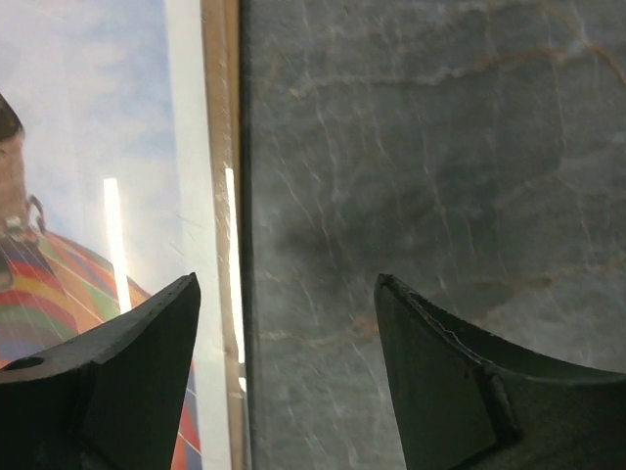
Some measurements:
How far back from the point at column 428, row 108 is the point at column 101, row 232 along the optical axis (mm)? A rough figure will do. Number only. 43
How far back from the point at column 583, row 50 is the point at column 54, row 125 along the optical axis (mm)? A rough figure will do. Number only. 54
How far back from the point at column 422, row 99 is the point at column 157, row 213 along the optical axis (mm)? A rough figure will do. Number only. 33
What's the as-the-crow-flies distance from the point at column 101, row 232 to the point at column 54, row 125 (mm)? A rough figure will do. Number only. 56
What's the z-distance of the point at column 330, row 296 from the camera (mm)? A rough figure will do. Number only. 179
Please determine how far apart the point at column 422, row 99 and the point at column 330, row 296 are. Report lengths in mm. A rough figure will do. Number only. 85
